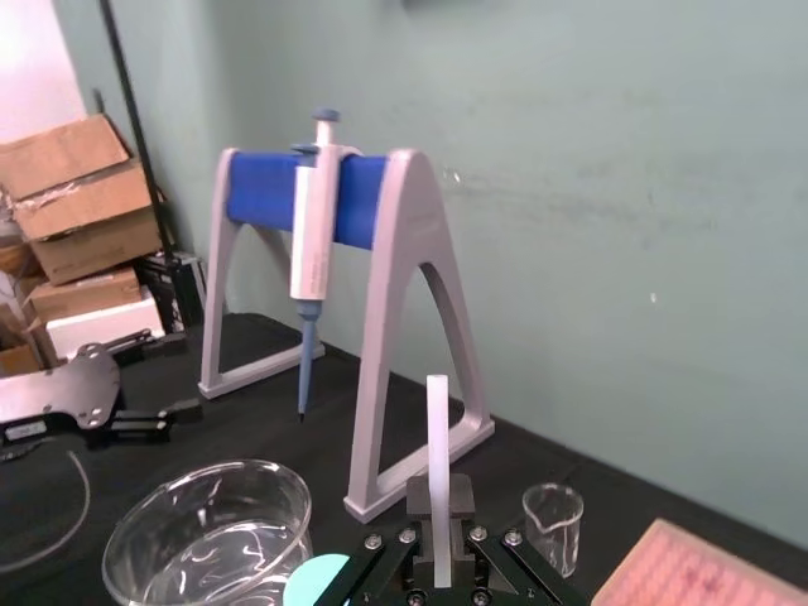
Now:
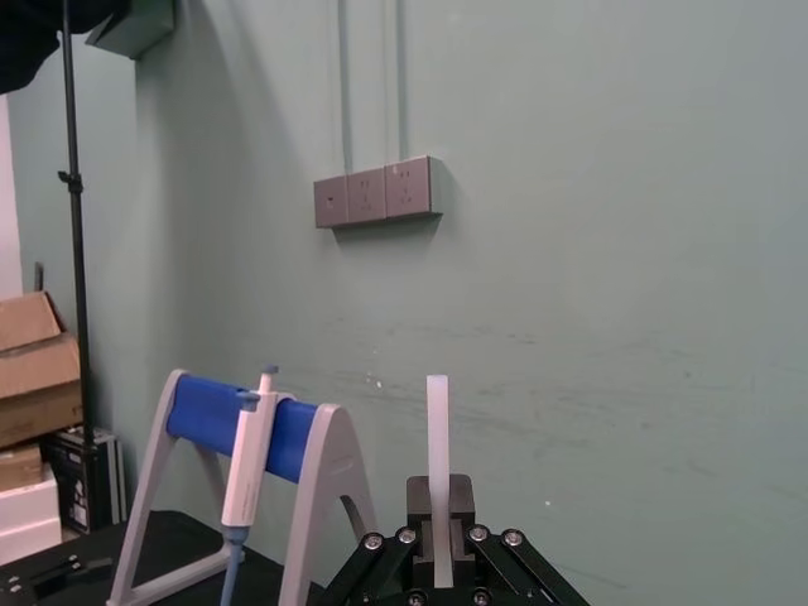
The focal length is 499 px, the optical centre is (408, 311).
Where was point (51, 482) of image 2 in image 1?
[150, 301]
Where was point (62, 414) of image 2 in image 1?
[147, 240]
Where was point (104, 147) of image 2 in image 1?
out of view
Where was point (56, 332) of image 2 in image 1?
[124, 157]
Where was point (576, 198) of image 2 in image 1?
out of view
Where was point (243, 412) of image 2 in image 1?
[300, 168]
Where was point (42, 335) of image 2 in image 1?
[111, 160]
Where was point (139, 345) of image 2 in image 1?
[204, 164]
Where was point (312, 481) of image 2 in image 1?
[388, 242]
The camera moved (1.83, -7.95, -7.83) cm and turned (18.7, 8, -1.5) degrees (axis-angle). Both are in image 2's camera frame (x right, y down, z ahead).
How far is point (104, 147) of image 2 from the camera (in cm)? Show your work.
Match in image 1: out of view, so can't triangulate
Depth by eye ≈ 155.2 cm
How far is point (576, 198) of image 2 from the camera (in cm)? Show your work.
Match in image 1: out of view, so can't triangulate
Depth by eye ≈ 66.2 cm
